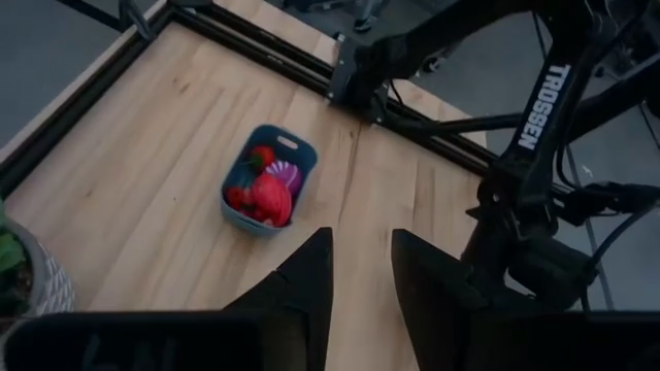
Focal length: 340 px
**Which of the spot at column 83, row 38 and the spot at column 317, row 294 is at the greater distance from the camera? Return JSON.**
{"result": "spot at column 83, row 38"}

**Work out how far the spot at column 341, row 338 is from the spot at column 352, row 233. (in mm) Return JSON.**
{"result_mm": 159}

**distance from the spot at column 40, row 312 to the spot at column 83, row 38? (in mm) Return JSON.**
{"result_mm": 1695}

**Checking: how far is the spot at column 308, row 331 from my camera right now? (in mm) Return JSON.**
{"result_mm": 61}

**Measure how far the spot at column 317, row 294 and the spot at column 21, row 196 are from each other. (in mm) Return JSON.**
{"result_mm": 464}

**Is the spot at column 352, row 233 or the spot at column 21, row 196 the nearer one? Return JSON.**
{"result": "spot at column 21, row 196"}

